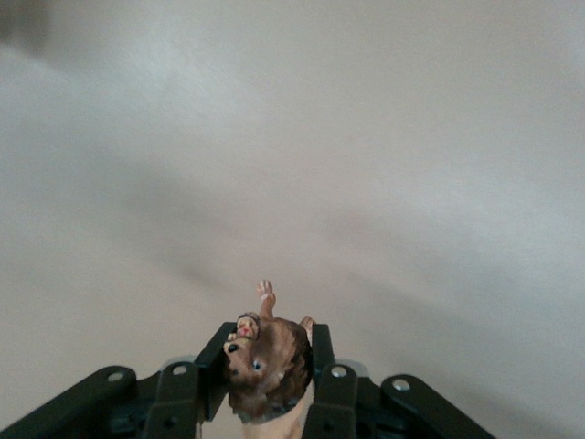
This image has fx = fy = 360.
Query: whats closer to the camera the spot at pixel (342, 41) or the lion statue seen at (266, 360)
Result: It's the lion statue seen at (266, 360).
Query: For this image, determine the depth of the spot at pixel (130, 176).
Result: Somewhere near 0.342 m.
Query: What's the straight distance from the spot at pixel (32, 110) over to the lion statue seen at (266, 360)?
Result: Best guess: 0.356 m.
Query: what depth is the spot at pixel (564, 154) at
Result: The depth is 0.321 m.
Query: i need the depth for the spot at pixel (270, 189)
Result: It's 0.338 m away.
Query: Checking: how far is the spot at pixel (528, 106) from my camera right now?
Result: About 0.314 m from the camera.
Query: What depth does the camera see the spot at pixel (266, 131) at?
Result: 0.329 m or so.
